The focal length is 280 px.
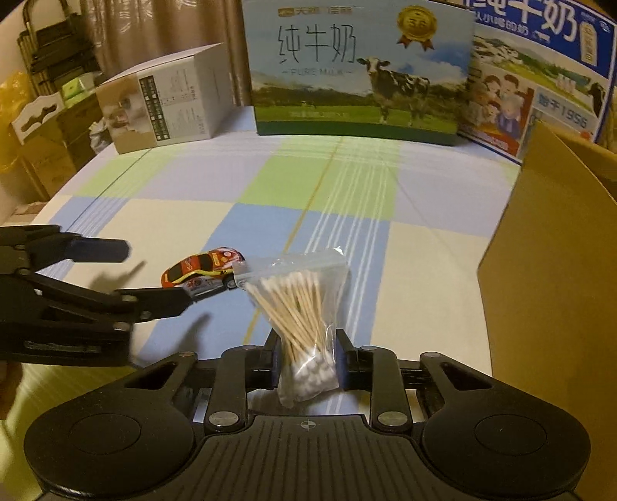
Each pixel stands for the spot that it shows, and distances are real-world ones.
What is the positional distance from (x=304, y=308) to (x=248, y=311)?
5.7 centimetres

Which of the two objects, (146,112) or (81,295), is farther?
(146,112)

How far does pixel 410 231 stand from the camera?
0.757ft

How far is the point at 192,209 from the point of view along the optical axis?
266mm

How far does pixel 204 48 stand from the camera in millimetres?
316

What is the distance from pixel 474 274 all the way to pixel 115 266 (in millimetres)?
304

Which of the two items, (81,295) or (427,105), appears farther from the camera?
(427,105)

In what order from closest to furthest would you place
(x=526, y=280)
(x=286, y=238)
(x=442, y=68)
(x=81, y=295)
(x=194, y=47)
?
(x=81, y=295) < (x=526, y=280) < (x=286, y=238) < (x=442, y=68) < (x=194, y=47)

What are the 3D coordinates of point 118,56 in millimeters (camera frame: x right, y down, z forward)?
(-1034, -1155, 1004)

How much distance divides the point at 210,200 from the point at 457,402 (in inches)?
10.68

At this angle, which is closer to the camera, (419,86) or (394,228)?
(394,228)

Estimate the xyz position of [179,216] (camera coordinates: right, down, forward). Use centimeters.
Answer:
(-12.5, -5.0, 26.1)

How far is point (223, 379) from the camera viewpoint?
74 millimetres

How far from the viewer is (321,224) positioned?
24.1cm

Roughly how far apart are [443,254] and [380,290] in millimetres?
66

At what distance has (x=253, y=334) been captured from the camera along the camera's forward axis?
0.177 m

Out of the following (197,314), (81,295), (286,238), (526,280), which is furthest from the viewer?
(286,238)

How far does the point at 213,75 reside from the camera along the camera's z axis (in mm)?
340

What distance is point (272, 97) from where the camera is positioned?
31.9 centimetres

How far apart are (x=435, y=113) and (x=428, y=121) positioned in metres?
0.015

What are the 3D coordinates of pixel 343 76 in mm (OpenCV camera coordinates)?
(43, -227, 289)

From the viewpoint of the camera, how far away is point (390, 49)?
0.823 ft

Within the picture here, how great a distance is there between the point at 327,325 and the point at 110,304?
0.343 ft
